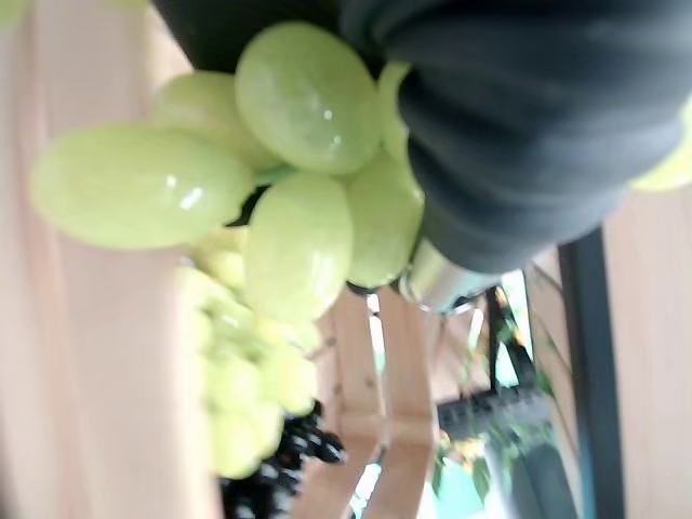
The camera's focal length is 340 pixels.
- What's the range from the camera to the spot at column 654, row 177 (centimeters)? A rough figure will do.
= 7
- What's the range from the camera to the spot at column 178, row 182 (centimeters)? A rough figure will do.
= 6
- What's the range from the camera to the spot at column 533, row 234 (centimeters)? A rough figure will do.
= 6
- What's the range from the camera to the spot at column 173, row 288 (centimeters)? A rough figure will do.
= 8
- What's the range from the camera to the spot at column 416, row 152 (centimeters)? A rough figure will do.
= 6
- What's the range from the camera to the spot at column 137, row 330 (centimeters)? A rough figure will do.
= 8
